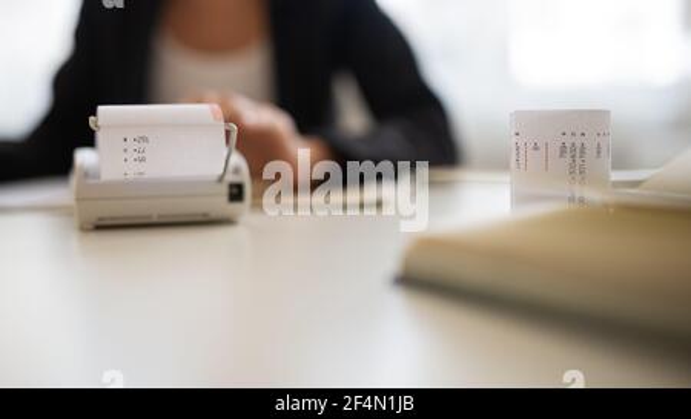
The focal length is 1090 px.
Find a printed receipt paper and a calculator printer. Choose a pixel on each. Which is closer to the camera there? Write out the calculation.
Printed receipt paper: at (160, 141), depth: about 46.2 cm
Calculator printer: at (158, 194), depth: about 57.5 cm
Comparison: 46.2 < 57.5
Answer: printed receipt paper
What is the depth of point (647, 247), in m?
0.409
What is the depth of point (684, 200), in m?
0.437
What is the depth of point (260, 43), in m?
0.632
